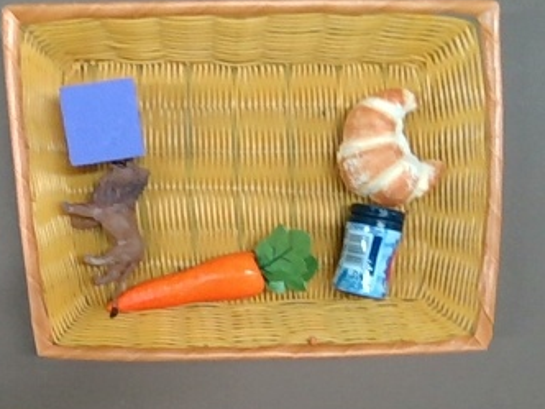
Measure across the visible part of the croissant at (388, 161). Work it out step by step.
Physical size ≈ 9.2 cm
Edges: (363, 100), (405, 202)
Size in the image = √((405 − 363)² + (202 − 100)²) = 110 px
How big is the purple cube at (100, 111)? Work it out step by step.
Physical size ≈ 6.0 cm
Edges: (96, 83), (107, 161)
Size in the image = √((107 − 96)² + (161 − 83)²) = 79 px
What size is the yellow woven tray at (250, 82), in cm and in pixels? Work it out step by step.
Physical size ≈ 38.7 cm
Edges: (16, 184), (501, 173)
Size in the image = √((501 − 16)² + (184 − 173)²) = 485 px
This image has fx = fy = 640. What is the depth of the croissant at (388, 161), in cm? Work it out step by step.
Distance from the camera = focal length × physical size / size in the image = 640 × 9.2 / 110 = 53.5 cm
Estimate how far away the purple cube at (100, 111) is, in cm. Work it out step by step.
Distance from the camera = focal length × physical size / size in the image = 640 × 6.0 / 79 = 48.6 cm
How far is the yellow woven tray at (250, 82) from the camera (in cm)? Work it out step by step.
Distance from the camera = focal length × physical size / size in the image = 640 × 38.7 / 485 = 51.1 cm
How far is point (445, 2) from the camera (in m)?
0.481
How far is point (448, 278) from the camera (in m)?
0.558
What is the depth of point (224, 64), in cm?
54.5
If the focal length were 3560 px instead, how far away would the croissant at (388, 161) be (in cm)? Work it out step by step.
Distance from the camera = focal length × physical size / size in the image = 3560 × 9.2 / 110 = 297.7 cm
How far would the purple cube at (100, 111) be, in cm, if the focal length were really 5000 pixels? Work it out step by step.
Distance from the camera = focal length × physical size / size in the image = 5000 × 6.0 / 79 = 379.7 cm
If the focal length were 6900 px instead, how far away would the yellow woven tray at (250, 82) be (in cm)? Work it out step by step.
Distance from the camera = focal length × physical size / size in the image = 6900 × 38.7 / 485 = 550.6 cm
